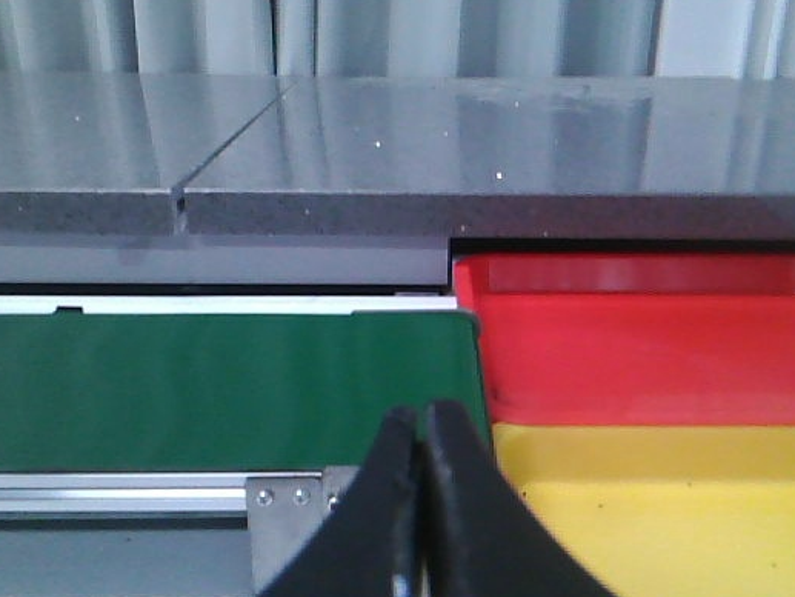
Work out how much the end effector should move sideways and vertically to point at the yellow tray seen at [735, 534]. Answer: 157 millimeters to the right, then 198 millimeters down.
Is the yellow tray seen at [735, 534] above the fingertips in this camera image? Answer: Nope.
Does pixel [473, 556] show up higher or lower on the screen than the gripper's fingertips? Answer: Lower.
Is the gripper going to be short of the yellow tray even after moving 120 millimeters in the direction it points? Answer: Yep.
